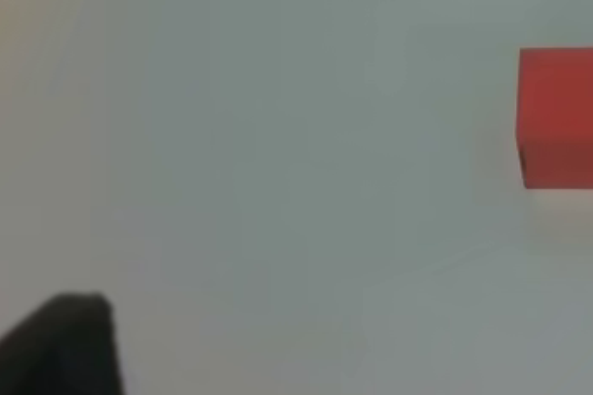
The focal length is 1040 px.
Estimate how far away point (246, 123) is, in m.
0.444
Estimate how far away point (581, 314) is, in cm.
36.9
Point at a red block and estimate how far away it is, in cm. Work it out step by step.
Position in the image: (571, 96)
Edge pixels: (572, 48), (572, 188)
Span in the image = 188 - 48 = 140 px
Physical span ≈ 5.3 cm
Depth = focal length × physical span / span in the image = 1040 × 5.3 / 140 = 39.4 cm
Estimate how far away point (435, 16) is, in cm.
46.6
